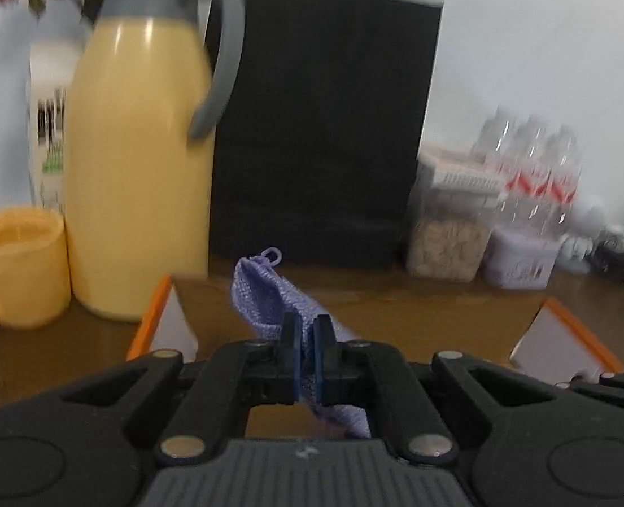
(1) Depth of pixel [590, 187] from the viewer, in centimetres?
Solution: 62.8 cm.
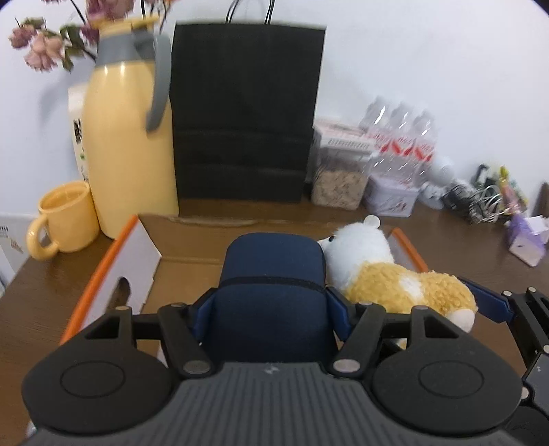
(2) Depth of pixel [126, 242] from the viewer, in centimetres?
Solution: 24.2 cm.
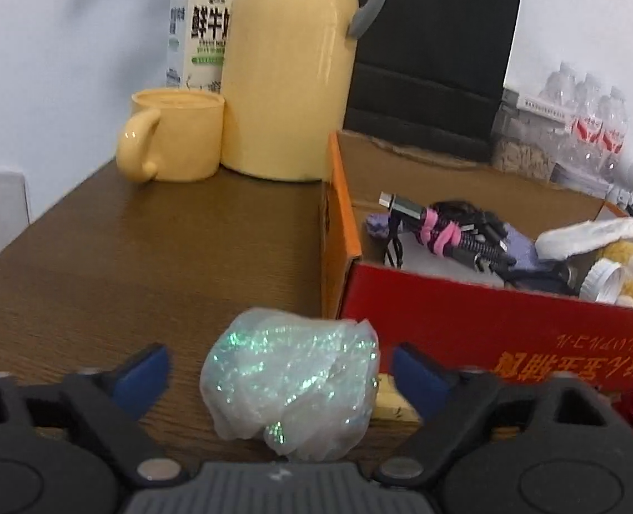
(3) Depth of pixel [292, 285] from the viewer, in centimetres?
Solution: 27.1 cm.
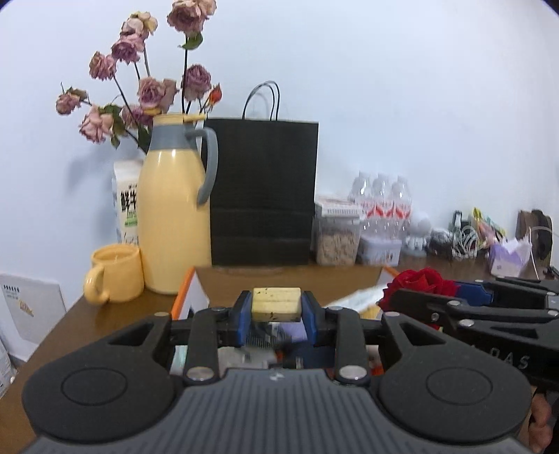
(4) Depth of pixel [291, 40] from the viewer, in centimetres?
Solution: 56.1 cm.
